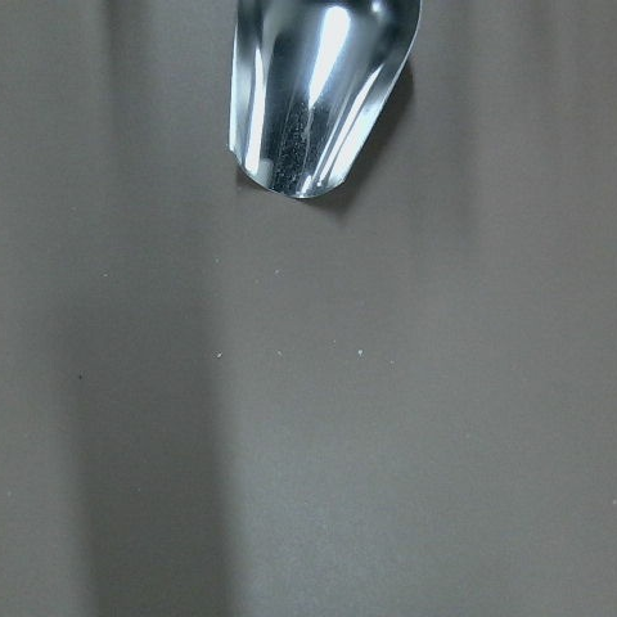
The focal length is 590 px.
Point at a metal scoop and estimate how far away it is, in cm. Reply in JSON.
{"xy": [323, 90], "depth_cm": 32.6}
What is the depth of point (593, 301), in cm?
35.2
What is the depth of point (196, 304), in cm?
35.2
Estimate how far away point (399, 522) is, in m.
0.35
